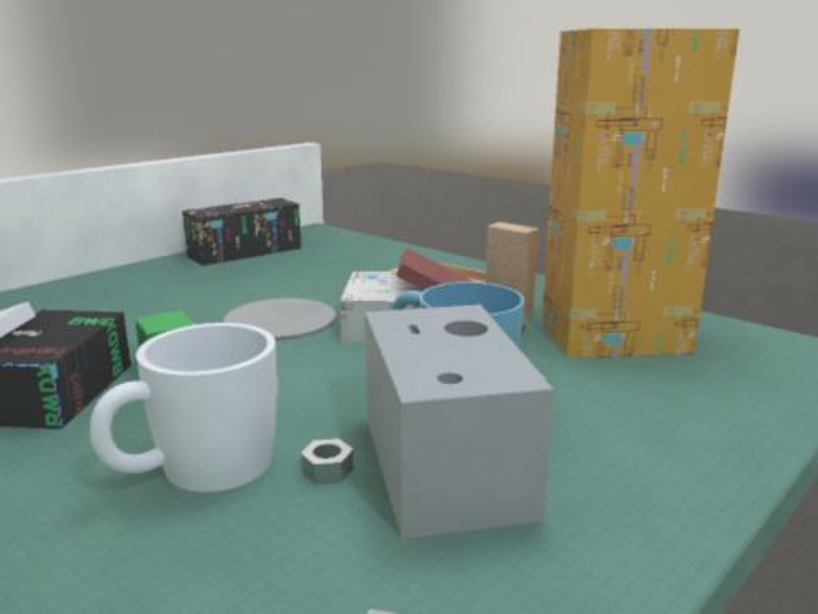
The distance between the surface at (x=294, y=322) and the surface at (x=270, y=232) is 249mm.
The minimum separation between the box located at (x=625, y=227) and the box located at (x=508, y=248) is 23mm.
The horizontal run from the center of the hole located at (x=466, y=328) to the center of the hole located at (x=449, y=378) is 70mm.
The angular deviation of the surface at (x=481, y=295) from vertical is 1 deg.
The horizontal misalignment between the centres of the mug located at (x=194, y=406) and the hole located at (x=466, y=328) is 147mm.
